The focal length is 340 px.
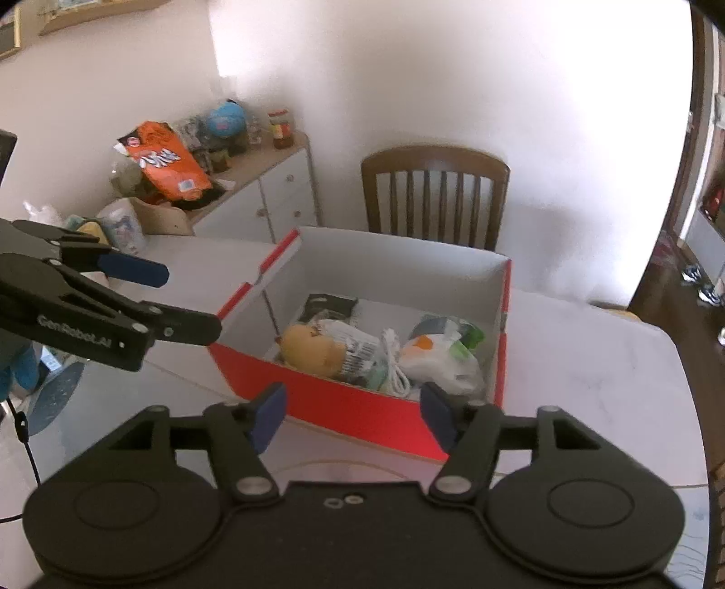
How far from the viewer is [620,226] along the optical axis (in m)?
0.85

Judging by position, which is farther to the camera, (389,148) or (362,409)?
(389,148)

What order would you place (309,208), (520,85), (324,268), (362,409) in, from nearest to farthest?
(362,409), (324,268), (520,85), (309,208)

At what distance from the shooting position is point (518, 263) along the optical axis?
44.01 inches

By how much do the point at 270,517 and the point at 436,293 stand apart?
39.6 cm

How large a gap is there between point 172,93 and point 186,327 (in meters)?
1.11

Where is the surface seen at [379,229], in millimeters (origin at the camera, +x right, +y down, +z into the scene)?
(77, -268, 1095)

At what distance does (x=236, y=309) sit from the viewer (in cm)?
34.7

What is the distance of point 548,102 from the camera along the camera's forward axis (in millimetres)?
710

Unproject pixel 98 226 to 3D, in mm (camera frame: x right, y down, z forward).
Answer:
(-554, -182, 555)

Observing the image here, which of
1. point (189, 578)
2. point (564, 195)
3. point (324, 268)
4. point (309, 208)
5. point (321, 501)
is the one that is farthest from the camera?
point (309, 208)

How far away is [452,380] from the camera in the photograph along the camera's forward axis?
299mm

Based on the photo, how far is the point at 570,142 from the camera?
2.498 ft

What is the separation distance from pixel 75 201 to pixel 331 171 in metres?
0.86

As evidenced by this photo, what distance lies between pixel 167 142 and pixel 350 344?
58.7 centimetres

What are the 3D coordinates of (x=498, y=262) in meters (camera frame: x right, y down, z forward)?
(0.163, -0.055, 0.358)

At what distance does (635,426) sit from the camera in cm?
28.0

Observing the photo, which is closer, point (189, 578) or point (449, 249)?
point (189, 578)

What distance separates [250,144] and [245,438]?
50.46 inches

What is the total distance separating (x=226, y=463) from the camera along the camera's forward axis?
0.06 m

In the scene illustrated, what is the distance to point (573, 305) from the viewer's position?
432mm

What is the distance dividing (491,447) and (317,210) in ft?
4.26

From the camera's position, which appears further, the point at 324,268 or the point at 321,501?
the point at 324,268
